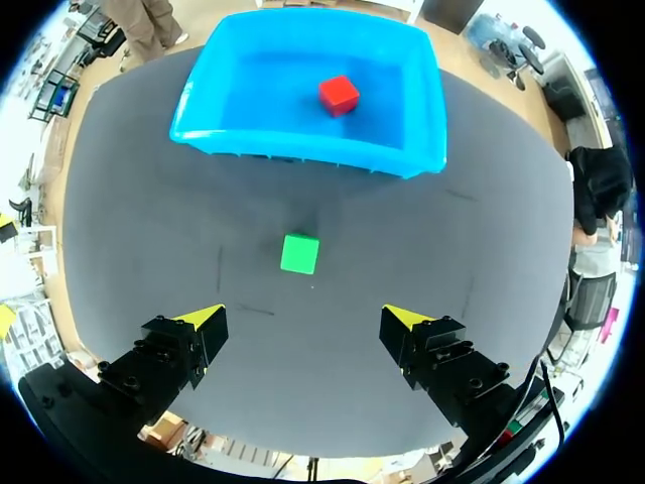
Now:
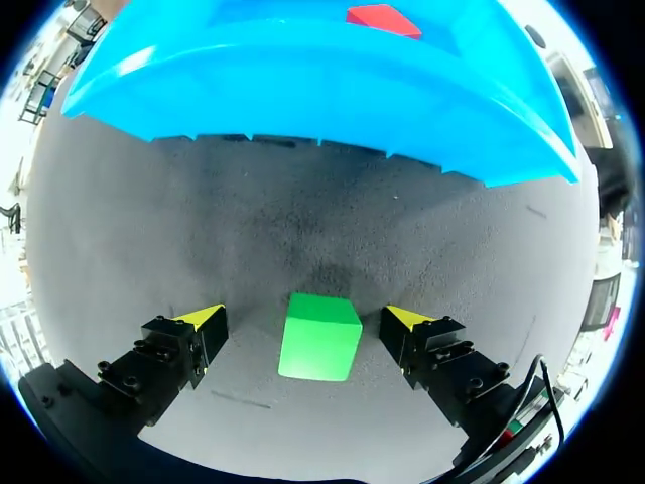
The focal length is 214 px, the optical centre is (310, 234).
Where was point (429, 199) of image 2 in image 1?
[362, 187]
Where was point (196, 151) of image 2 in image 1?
[240, 162]
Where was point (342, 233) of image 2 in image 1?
[314, 204]
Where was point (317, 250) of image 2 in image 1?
[302, 212]
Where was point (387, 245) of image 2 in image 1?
[337, 210]
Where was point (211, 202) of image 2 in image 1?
[249, 189]
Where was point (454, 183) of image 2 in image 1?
[381, 177]
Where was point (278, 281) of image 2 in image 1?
[283, 228]
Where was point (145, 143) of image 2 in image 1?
[205, 154]
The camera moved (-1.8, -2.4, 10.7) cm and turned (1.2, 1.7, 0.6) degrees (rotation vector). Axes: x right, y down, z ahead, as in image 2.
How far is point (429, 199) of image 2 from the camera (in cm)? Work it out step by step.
Same point in image 1: (362, 187)
Lens distortion: too large to triangulate
Estimated depth ≈ 9.8 cm
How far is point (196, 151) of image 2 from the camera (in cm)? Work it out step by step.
Same point in image 1: (240, 162)
Lens distortion: too large to triangulate
Estimated depth ≈ 9.9 cm
